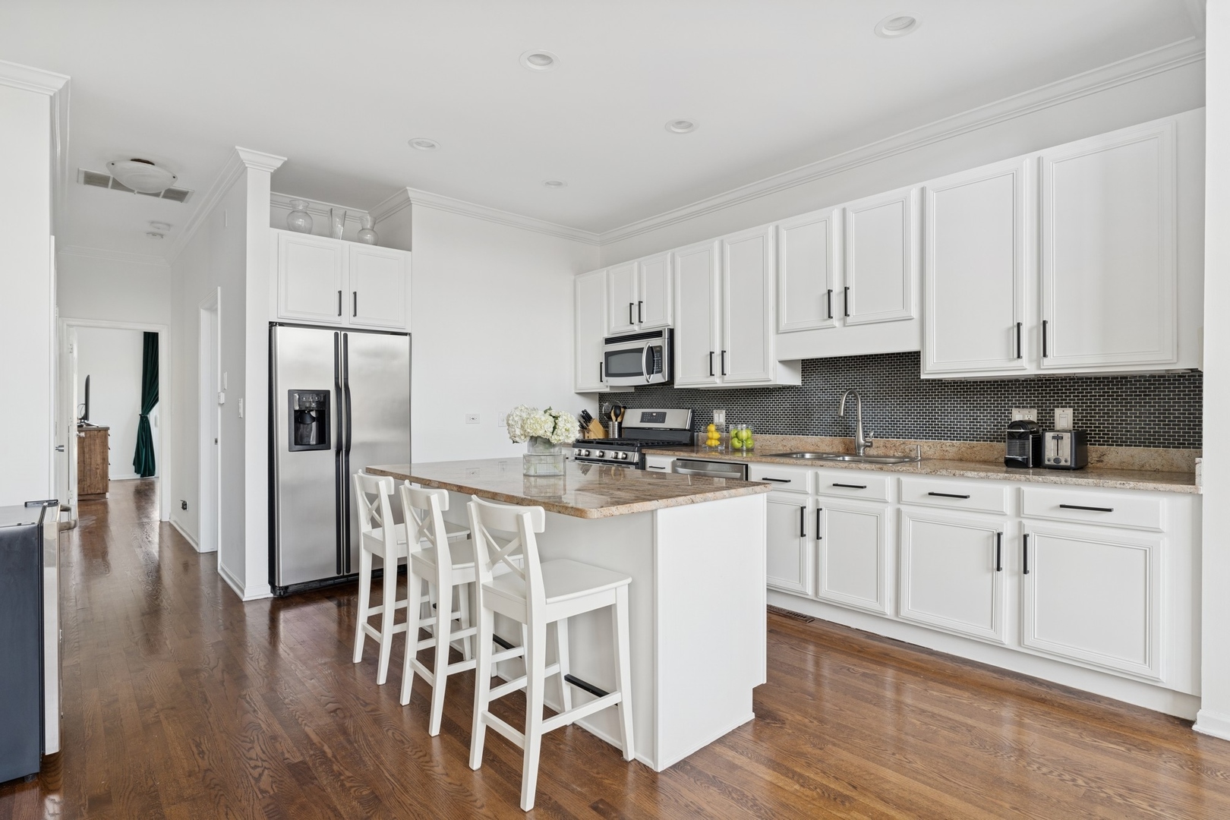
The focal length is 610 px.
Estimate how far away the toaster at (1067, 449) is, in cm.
299.8
